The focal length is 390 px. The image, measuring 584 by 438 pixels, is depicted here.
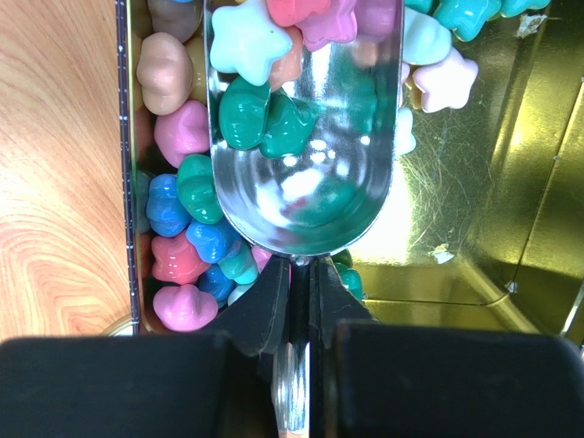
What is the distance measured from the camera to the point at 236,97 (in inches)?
4.40

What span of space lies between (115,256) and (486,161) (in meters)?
0.182

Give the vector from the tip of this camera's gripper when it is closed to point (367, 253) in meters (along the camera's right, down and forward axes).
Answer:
(0.039, 0.002, 0.062)

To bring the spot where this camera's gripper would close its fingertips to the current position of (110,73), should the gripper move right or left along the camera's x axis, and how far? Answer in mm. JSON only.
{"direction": "left", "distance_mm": 69}

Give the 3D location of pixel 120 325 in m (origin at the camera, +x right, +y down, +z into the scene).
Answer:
(-0.083, 0.051, 0.190)

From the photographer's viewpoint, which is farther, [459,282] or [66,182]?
[459,282]

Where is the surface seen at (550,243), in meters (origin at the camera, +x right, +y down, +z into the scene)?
(0.118, 0.011, 0.176)

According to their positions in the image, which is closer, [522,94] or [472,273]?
[522,94]

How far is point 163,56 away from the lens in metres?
0.122

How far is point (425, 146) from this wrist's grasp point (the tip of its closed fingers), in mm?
90

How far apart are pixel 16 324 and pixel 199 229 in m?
0.100

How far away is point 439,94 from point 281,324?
0.109m

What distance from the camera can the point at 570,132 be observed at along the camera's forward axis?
0.163 m

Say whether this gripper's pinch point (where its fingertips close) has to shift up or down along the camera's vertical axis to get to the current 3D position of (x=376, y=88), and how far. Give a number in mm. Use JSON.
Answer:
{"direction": "up", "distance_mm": 56}

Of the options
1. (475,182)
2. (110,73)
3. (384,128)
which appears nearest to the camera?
(384,128)

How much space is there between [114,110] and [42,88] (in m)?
0.024

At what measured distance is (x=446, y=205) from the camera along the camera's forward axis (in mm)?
202

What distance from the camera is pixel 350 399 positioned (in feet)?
0.104

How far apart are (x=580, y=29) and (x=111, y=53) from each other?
0.183 metres

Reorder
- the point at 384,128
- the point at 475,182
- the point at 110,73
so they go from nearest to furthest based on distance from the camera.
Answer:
1. the point at 384,128
2. the point at 110,73
3. the point at 475,182

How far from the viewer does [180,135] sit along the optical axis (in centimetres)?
13.4

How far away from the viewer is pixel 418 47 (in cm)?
13.3

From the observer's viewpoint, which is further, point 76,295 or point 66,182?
point 76,295

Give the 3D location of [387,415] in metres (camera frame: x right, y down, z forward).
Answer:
(0.007, 0.015, 0.030)

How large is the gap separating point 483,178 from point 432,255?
49 millimetres

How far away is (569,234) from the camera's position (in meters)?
0.167

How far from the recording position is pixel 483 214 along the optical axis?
20.3cm
